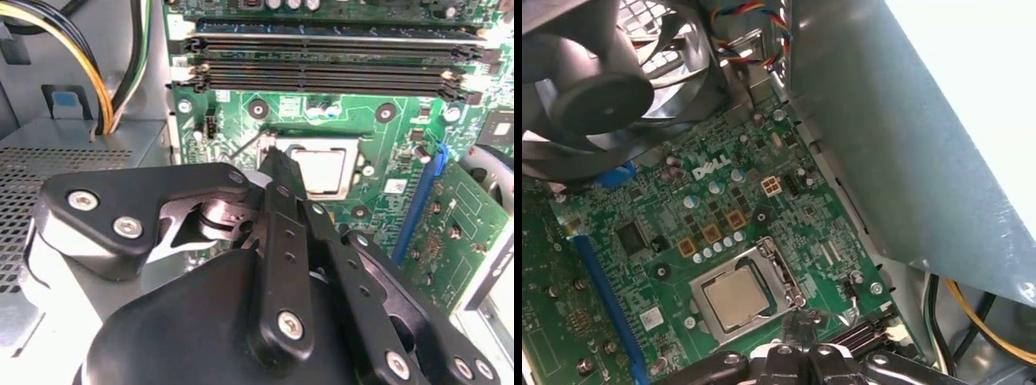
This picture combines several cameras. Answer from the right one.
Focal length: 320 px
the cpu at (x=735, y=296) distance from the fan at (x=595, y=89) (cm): 14.2
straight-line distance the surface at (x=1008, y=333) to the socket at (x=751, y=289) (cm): 17.6
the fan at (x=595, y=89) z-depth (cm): 10.6
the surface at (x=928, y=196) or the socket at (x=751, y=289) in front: surface at (x=928, y=196)
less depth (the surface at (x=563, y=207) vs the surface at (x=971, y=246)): surface at (x=971, y=246)
